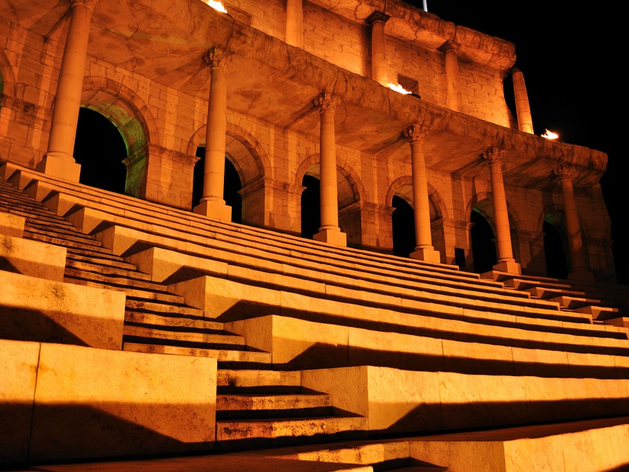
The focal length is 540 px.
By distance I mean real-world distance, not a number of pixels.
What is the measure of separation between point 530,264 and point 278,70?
50.4 ft

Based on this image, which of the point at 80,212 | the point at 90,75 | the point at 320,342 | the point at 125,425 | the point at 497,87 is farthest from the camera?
the point at 497,87

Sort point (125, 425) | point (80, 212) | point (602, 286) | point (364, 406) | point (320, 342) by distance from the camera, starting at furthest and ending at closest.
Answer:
point (602, 286), point (80, 212), point (320, 342), point (364, 406), point (125, 425)

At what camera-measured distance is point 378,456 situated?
11.2ft

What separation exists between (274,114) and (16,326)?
675 inches

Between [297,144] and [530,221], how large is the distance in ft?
40.5

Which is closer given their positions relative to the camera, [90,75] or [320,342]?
[320,342]

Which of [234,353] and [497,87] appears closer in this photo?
[234,353]

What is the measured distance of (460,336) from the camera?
7495mm

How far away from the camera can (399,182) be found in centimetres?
2358

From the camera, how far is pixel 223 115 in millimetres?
15689

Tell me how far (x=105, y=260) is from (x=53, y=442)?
3448 mm

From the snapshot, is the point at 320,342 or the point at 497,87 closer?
the point at 320,342

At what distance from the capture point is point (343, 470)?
91.1 inches

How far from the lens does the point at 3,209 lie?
21.7ft

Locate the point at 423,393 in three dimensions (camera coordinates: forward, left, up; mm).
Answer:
(4566, -924, -1339)

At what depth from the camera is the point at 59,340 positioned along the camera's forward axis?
3.58 meters

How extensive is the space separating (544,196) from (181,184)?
1810 cm

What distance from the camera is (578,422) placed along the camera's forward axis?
16.7 ft

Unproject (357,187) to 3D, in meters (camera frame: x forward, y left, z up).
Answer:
(22.15, -1.77, 1.99)

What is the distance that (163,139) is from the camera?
58.6 ft

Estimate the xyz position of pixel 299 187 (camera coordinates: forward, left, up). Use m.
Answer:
(20.53, 0.58, 1.84)

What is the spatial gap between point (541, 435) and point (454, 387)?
1.20 meters
